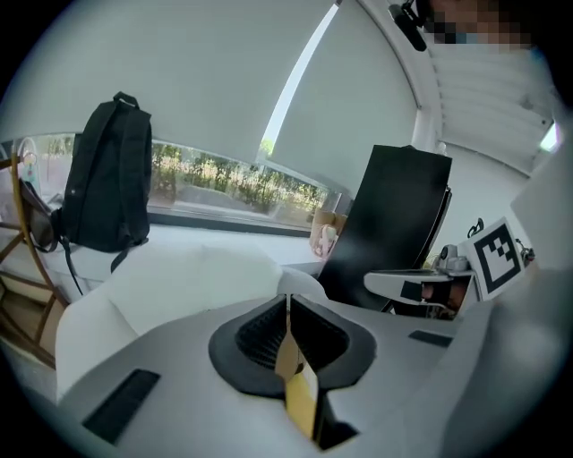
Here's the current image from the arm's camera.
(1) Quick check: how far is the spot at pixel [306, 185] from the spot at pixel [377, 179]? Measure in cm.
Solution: Somewhere around 52.1 cm.
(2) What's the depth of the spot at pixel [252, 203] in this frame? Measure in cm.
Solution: The camera is 82.1 cm from the spot at pixel [252, 203].
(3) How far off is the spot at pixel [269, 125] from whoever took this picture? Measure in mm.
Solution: About 527 mm.
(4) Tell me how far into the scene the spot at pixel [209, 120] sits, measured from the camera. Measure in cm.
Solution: Somewhere near 39.7 cm.
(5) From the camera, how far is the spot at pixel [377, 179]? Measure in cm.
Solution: Estimated at 52.2 cm.
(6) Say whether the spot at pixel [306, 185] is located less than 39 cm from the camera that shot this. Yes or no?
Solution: No
